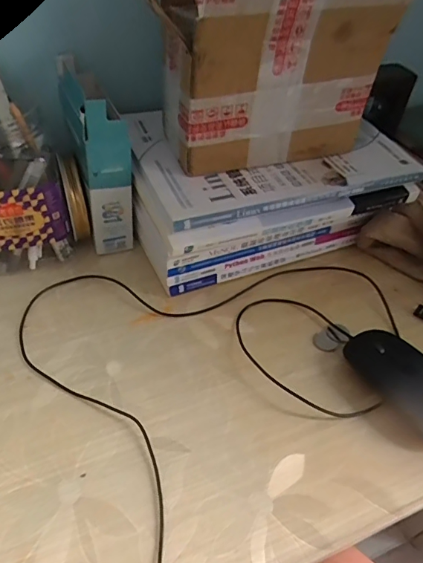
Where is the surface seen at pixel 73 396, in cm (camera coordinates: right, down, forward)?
(-11.4, 9.6, 36.3)

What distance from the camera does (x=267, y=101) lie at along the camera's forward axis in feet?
1.270

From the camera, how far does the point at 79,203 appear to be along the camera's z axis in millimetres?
434

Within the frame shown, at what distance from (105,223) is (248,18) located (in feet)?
0.734

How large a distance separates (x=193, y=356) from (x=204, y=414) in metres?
0.057

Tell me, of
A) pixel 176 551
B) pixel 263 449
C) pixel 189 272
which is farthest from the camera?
pixel 189 272

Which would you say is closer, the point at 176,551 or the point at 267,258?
the point at 176,551

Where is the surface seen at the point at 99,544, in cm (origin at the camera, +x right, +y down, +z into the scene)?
(-7.6, 17.8, 29.3)

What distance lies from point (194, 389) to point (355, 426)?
13.5 centimetres

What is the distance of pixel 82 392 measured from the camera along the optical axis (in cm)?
37.1

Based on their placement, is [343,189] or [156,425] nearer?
[156,425]

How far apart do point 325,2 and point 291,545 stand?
1.251 feet

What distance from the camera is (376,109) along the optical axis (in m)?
0.586

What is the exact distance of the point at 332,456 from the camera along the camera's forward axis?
351mm

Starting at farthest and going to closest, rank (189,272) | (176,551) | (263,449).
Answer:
(189,272)
(263,449)
(176,551)

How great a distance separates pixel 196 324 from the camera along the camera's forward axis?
16.72 inches

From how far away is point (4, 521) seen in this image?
0.296 m

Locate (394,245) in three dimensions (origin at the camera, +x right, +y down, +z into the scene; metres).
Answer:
(0.195, -0.038, 0.496)

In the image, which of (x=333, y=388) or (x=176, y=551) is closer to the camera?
(x=176, y=551)

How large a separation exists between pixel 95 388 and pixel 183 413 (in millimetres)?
79

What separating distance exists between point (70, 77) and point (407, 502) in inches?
18.20

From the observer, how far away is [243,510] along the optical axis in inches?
12.42

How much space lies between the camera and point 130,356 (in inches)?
15.64
